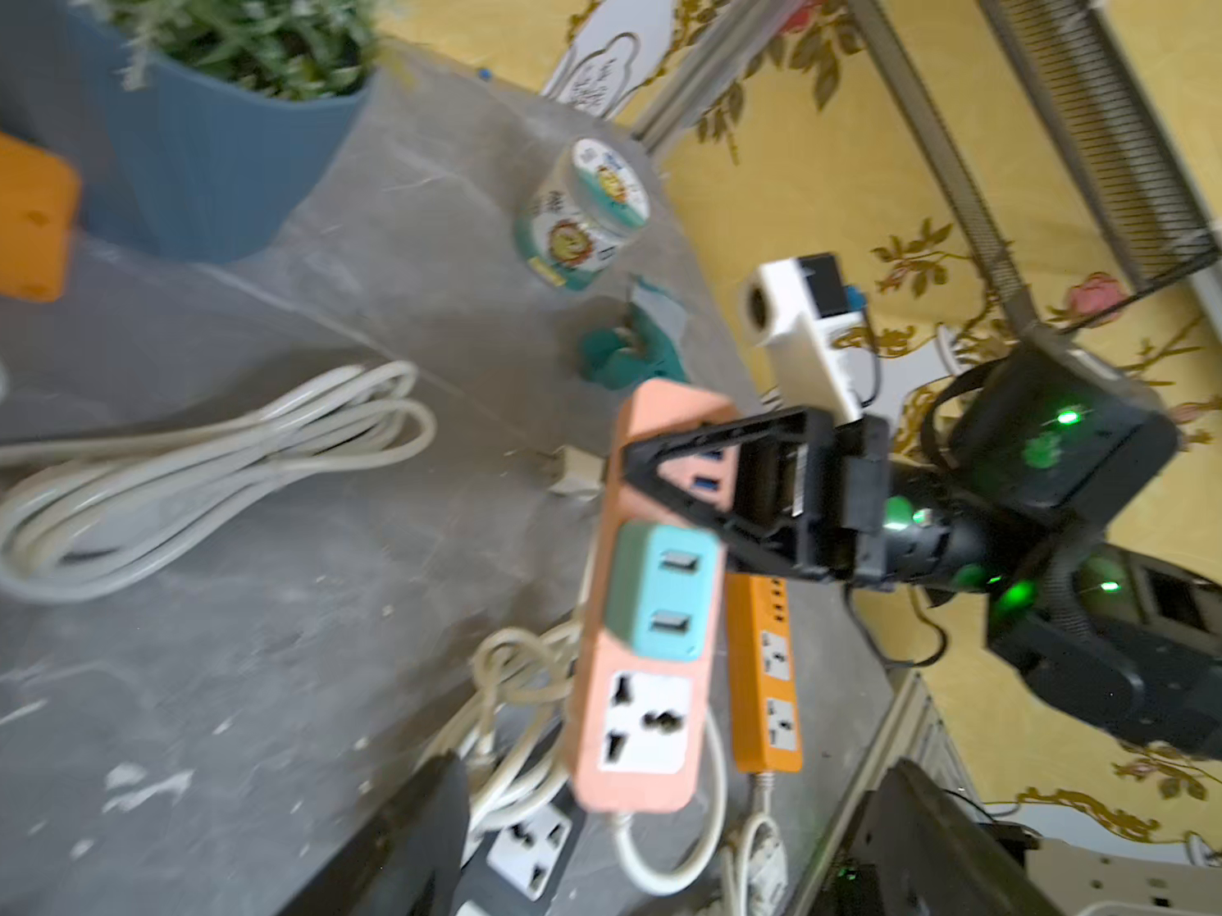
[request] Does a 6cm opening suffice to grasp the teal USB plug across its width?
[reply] yep
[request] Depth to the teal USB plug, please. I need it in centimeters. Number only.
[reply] 19.0
